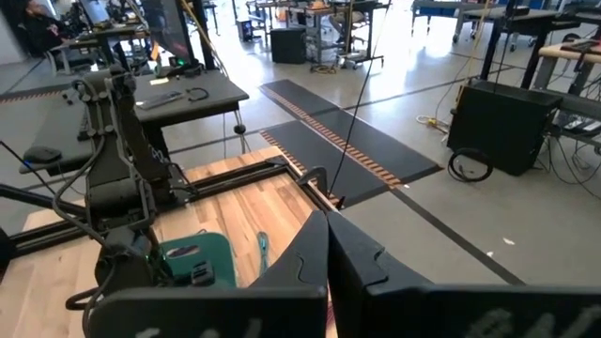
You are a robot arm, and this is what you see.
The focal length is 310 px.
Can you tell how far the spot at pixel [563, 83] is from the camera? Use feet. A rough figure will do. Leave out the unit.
10

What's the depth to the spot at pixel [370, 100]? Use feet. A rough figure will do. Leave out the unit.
12

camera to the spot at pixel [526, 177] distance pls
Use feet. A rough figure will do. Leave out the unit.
7

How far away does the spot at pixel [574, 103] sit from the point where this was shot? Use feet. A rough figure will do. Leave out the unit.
7

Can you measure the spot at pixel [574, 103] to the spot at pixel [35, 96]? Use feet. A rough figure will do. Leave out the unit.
20

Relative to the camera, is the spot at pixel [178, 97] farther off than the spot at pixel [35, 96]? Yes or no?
No.

